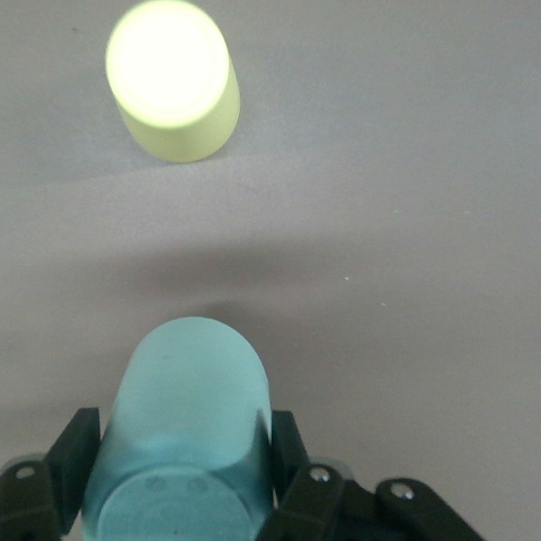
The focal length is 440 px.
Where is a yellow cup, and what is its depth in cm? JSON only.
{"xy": [173, 79], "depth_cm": 19.7}
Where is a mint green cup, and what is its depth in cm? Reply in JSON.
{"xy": [179, 418], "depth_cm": 13.1}
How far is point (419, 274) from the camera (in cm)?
29.6
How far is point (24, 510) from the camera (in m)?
0.099
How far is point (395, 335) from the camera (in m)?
0.303
